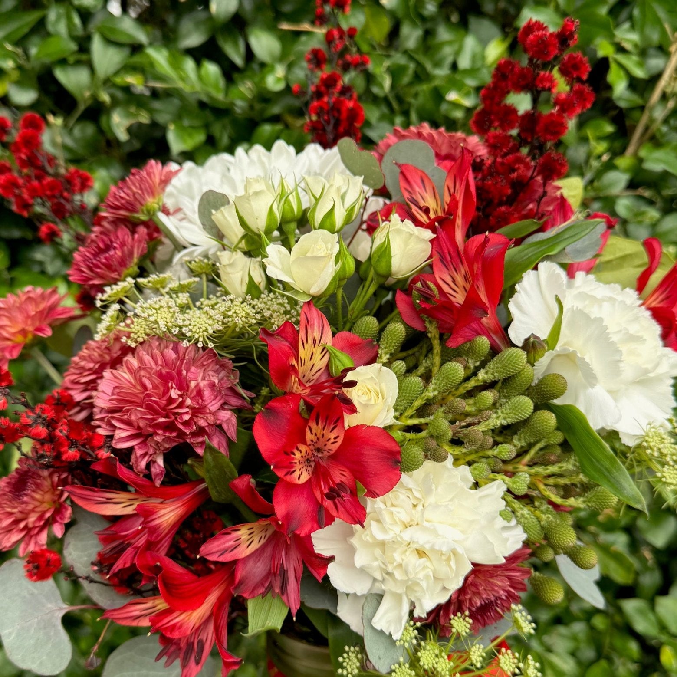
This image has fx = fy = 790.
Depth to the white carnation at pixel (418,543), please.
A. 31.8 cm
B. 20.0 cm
A
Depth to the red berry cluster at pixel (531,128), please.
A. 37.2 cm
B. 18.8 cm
A
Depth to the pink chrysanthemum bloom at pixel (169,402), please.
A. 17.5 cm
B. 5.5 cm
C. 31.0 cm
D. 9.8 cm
C
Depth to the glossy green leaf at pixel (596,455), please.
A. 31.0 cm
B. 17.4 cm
A
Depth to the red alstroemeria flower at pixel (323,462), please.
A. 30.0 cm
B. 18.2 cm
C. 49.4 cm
A
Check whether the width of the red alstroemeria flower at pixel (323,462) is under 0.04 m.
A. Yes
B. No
B
